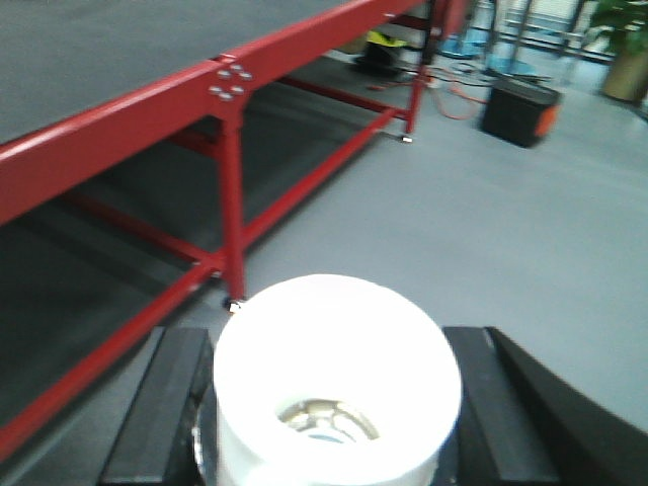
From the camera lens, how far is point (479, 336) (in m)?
0.121

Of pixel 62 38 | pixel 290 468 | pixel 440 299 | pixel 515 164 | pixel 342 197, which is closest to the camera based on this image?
pixel 290 468

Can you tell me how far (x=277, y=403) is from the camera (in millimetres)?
104

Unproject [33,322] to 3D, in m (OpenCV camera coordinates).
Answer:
(-0.804, 0.260, 1.416)

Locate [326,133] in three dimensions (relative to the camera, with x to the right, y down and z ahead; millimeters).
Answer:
(20, -475, 2481)

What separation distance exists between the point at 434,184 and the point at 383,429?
2.124 meters

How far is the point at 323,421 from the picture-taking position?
113mm

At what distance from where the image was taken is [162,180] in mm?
2051

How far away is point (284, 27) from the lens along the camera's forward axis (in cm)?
132.8

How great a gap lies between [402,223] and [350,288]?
1.835 m

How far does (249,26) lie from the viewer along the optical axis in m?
1.308

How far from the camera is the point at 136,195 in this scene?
1957mm

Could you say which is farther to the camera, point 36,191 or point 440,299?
point 440,299

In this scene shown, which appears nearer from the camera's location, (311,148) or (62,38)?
(62,38)

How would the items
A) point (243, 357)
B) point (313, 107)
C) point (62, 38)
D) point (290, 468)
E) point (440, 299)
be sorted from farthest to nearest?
point (313, 107) > point (440, 299) > point (62, 38) > point (243, 357) > point (290, 468)

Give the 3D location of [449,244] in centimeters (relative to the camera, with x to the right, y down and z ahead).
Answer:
(46.3, 5.6, 184.1)

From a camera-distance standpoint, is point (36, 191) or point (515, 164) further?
point (515, 164)

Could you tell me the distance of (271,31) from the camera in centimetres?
129.4

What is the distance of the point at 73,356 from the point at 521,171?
1924mm

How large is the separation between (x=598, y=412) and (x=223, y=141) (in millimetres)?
1176

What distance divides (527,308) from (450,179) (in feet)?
2.517

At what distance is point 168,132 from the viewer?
0.946 meters

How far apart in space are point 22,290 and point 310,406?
1.664 meters
